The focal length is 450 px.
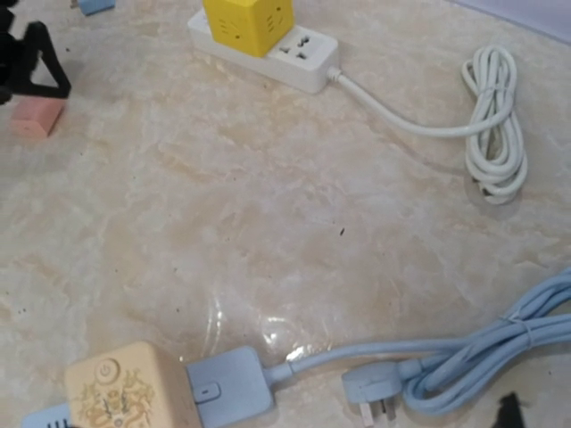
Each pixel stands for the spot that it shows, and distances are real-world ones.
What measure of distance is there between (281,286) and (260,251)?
33 millimetres

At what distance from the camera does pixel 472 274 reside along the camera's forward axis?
317 millimetres

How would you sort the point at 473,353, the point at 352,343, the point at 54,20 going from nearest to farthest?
the point at 473,353 < the point at 352,343 < the point at 54,20

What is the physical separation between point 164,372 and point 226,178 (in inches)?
7.47

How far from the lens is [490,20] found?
0.448 metres

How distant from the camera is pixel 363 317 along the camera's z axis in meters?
0.311

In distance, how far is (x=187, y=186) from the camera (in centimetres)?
38.2

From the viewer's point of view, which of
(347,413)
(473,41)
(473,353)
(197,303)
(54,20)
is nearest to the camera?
(473,353)

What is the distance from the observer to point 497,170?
30.1 centimetres

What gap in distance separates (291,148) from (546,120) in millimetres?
236

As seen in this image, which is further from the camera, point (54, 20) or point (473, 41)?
point (54, 20)

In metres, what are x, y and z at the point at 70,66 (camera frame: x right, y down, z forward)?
(-0.242, -0.170, 0.483)

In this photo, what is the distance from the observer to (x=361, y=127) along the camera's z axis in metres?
0.392

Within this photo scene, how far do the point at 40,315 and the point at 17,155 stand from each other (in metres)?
0.183

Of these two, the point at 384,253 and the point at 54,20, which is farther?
the point at 54,20

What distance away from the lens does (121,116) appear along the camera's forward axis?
16.99 inches

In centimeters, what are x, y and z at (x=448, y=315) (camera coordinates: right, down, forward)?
(11.8, 7.1, 30.5)

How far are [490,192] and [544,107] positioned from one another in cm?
14.1

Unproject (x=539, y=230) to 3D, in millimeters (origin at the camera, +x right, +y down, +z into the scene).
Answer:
(202, 13, 327)

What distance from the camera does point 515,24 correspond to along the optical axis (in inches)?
17.56

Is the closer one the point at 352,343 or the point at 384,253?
the point at 352,343

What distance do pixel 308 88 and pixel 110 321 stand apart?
0.867 ft

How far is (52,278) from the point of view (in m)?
0.353
